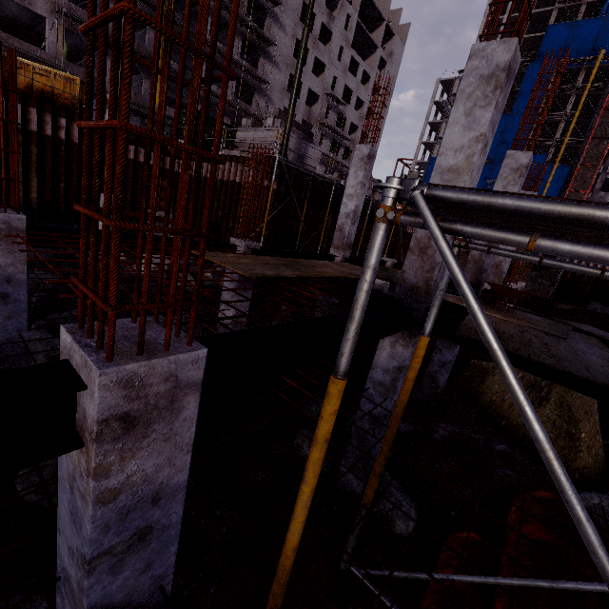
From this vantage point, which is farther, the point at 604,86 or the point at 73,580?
the point at 604,86

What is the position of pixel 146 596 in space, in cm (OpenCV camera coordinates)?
(-118, 218, 227)

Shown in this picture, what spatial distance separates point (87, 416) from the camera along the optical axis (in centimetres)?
160

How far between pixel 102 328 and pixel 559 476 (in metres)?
2.07

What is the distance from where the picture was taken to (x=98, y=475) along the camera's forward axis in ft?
5.37

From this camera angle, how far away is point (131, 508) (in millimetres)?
1889

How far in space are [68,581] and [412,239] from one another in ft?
18.9

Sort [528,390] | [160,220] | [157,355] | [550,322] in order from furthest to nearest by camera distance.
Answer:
1. [528,390]
2. [550,322]
3. [160,220]
4. [157,355]

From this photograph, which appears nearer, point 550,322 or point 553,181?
point 550,322

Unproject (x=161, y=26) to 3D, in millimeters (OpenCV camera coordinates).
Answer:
(-572, -1112, 1217)

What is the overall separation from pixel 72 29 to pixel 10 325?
1263 inches

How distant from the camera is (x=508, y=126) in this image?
55.2 m

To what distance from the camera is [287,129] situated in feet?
47.6

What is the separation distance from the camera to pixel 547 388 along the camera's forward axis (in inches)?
390

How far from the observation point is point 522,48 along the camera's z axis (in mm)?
60562

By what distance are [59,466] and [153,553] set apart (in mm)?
903

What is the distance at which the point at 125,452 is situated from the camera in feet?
5.63

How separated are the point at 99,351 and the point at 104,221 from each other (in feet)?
2.29

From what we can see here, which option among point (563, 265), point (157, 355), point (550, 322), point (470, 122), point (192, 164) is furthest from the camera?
point (192, 164)

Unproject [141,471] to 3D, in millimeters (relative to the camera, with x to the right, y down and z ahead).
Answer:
(-990, 1013, 1848)

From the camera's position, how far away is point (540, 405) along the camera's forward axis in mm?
9797

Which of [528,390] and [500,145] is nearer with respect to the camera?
[528,390]

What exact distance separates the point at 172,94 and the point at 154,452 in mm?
45053
